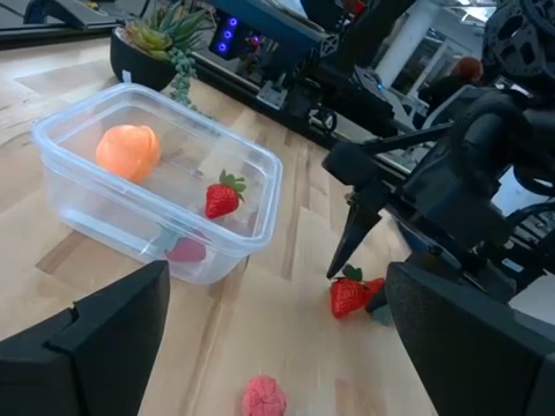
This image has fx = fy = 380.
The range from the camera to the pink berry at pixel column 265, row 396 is 9 inches.
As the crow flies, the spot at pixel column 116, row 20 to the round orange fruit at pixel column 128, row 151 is 18 inches.
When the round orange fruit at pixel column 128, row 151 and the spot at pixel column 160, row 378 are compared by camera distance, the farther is the round orange fruit at pixel column 128, row 151.
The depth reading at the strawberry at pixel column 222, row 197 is 13 inches.
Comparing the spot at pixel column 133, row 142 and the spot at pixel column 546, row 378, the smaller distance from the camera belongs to the spot at pixel column 546, row 378.
